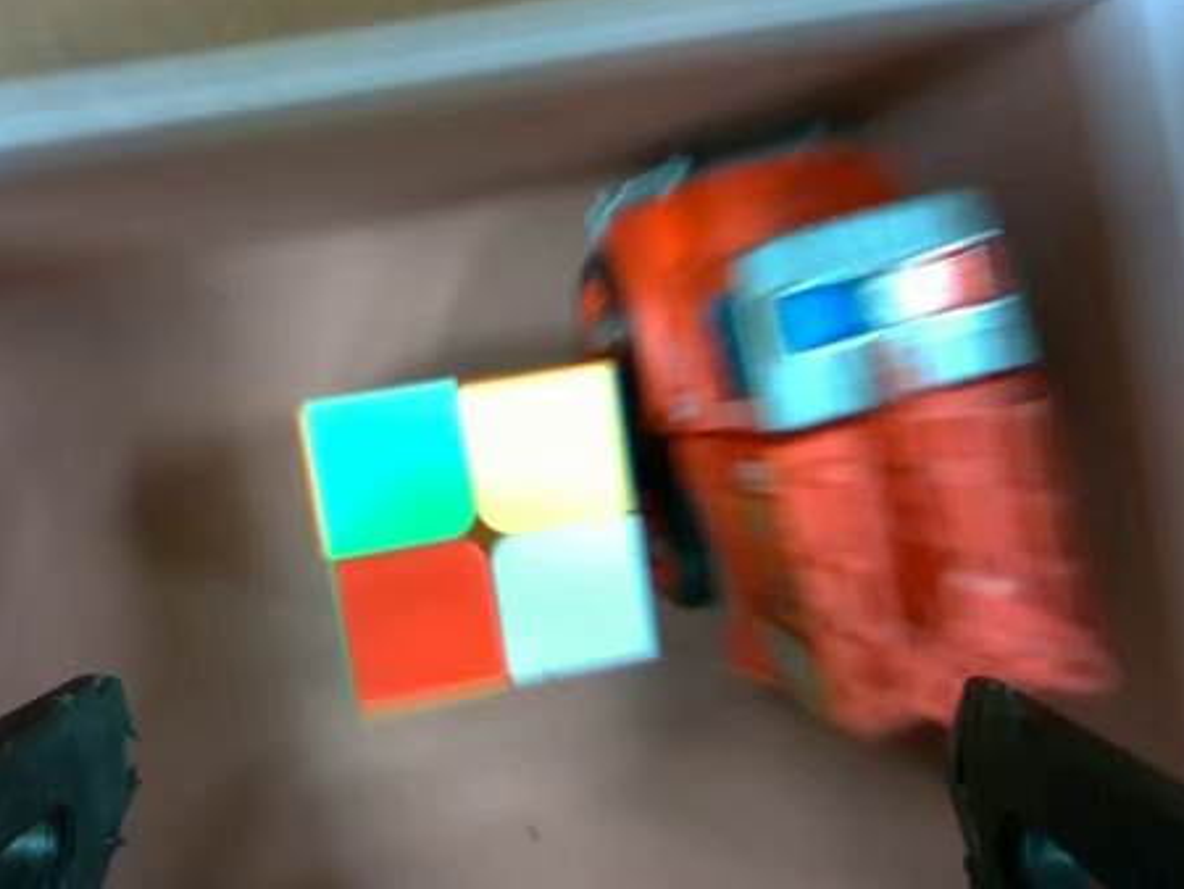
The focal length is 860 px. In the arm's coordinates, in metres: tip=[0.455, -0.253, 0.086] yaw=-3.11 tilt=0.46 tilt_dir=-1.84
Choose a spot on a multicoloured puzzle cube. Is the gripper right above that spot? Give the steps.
Multicoloured puzzle cube: at (469, 477)
Where the gripper would land: (508, 649)
Offset right in the picture ≈ -0.005 m
Offset up in the picture ≈ 0.025 m
Picture right, in the arm's axes = (cos(yaw), sin(yaw)) = (cos(-3.11), sin(-3.11)) = (-1.000, -0.032)
Picture up, in the arm's axes = (-sin(yaw), cos(yaw)) = (0.032, -1.000)
Move = offset right × picture right + offset up × picture up = -0.005 × (-1.000, -0.032) + 0.025 × (0.032, -1.000) = (0.006, -0.025) m
Goal = tip + move = (0.455, -0.253) + (0.006, -0.025) = (0.461, -0.278) m
Distance to move = √(0.006² + (-0.025)²) = 0.026 m
Lined up (within 0.02 m)? 0.026 ≥ 0.02, so no
